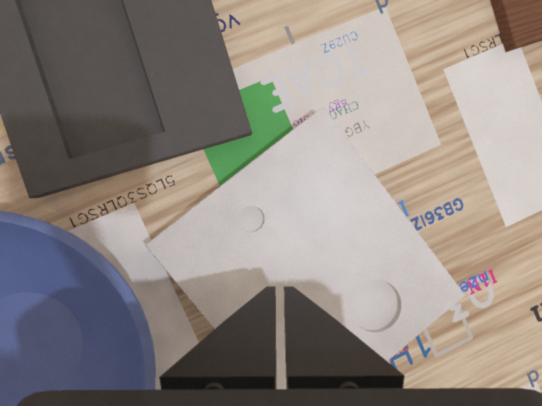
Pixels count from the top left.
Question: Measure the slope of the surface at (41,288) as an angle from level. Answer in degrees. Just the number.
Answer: 28

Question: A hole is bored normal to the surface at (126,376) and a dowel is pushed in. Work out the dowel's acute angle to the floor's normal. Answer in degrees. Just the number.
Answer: 42

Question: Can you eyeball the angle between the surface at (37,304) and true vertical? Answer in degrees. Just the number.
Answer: 90

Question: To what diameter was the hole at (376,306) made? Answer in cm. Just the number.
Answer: 3

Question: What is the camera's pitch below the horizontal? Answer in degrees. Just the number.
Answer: 84

